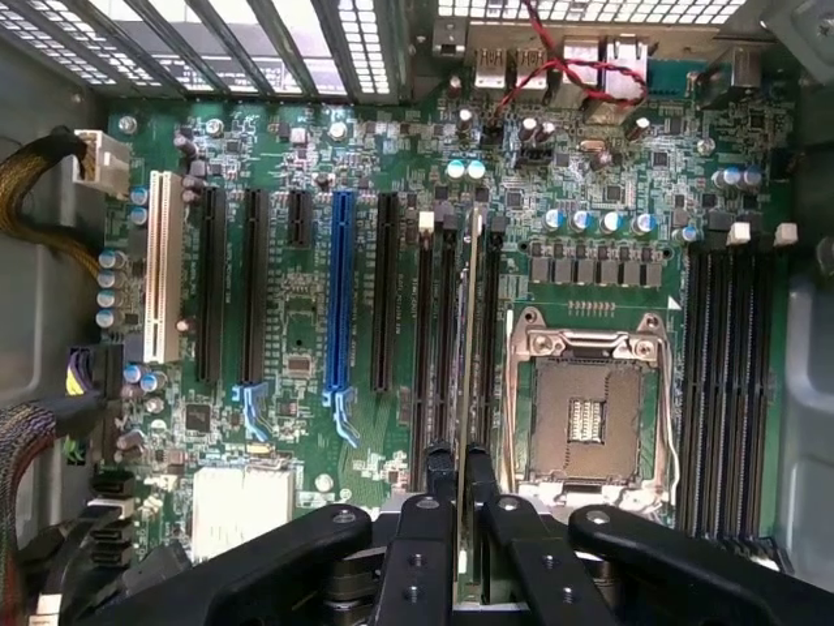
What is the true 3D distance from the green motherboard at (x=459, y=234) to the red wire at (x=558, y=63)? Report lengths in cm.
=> approx. 7.9 centimetres
